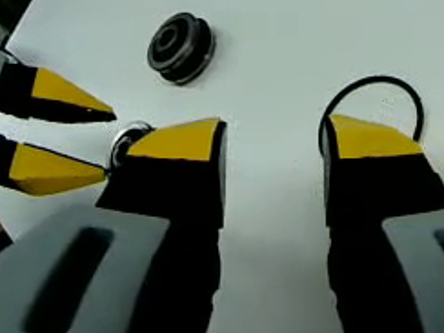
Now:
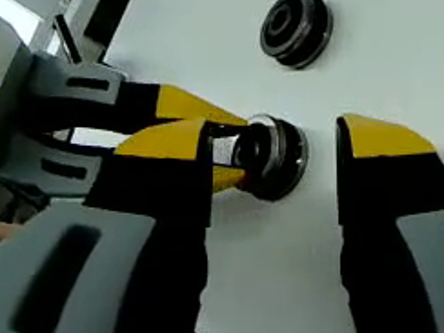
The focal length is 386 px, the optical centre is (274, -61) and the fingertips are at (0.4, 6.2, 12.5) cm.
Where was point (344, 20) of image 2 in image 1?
[226, 46]
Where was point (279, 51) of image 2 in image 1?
[163, 67]
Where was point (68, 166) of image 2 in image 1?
out of view
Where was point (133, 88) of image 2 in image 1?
[15, 69]
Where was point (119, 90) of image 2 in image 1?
[2, 70]
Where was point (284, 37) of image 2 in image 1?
[169, 54]
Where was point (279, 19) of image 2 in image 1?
[166, 37]
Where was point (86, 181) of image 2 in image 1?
out of view
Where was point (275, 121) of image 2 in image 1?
[152, 128]
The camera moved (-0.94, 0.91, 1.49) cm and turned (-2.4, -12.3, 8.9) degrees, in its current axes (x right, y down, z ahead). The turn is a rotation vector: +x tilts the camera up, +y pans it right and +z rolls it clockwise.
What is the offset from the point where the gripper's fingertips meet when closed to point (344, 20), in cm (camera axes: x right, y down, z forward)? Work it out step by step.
In image 1: (226, 46)
Lens distortion: too large to triangulate
Depth ~ 20.1 cm
Right of the camera = (x - centre x) * depth / focal length = (344 - 274) * 20.1 / 386 = 3.6 cm
Down from the camera = (y - centre y) * depth / focal length = (20 - (-61)) * 20.1 / 386 = 4.2 cm
Offset = (right, down, depth) - fingertips = (3.6, 4.2, 20.1) - (0.4, 6.2, 12.5) = (3.2, -2.0, 7.6) cm
Is that point where the fingertips would close? no
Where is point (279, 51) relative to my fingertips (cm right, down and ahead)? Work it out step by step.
In image 1: (163, 67)
Lens distortion: too large to triangulate
Depth ~ 19.9 cm
Right of the camera ~ 0.2 cm
Down from the camera ~ 6.0 cm
Offset = (right, down, depth) - fingertips = (0.2, 6.0, 19.9) - (0.4, 6.2, 12.5) = (-0.2, -0.2, 7.4) cm
Is that point where the fingertips would close? no
